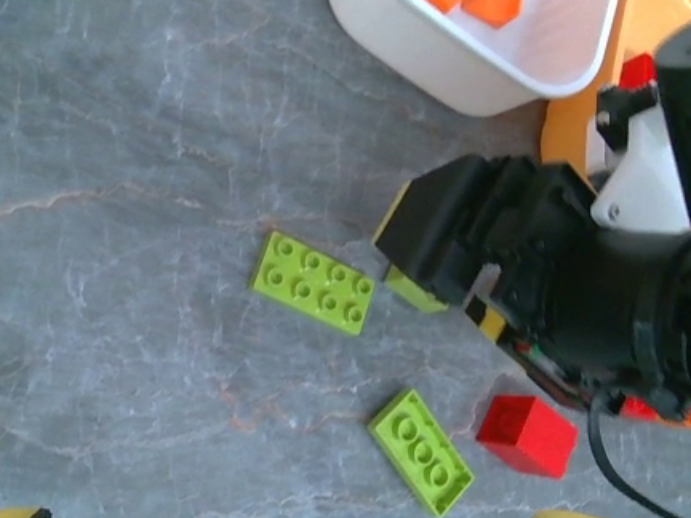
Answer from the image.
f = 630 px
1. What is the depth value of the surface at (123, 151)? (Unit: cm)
29.3
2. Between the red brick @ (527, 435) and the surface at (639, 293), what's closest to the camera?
surface at (639, 293)
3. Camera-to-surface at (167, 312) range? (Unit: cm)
28.9
